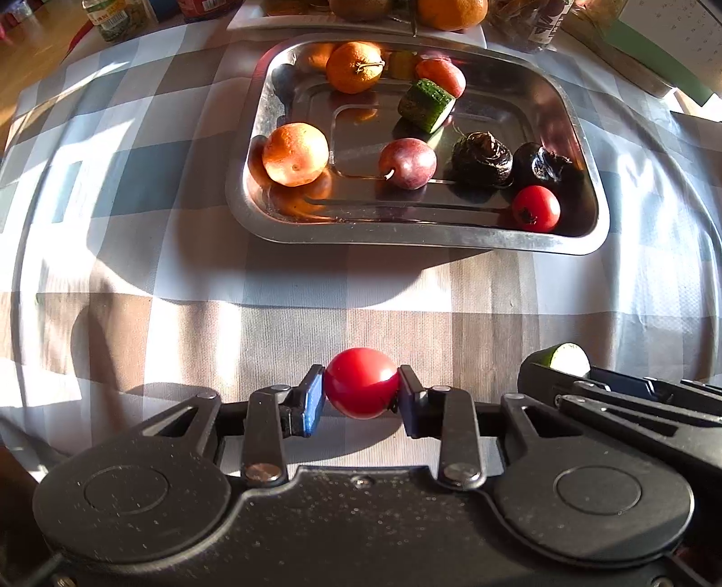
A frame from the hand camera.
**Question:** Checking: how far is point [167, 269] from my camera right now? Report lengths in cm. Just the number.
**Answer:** 19.5

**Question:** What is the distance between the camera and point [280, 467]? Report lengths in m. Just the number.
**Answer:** 0.062

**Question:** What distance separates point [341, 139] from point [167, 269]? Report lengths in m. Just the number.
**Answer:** 0.150

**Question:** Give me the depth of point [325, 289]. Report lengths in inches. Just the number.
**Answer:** 7.9

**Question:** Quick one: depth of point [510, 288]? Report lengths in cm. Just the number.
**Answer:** 20.7

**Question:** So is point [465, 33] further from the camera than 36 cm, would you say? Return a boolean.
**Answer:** False

